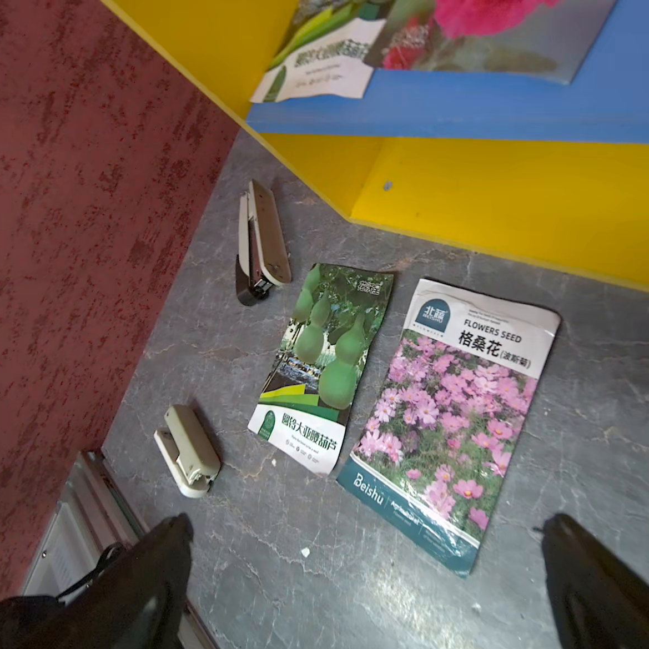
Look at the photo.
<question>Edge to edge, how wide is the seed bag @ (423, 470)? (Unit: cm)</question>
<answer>10.2</answer>
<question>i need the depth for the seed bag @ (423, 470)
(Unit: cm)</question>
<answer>26.7</answer>
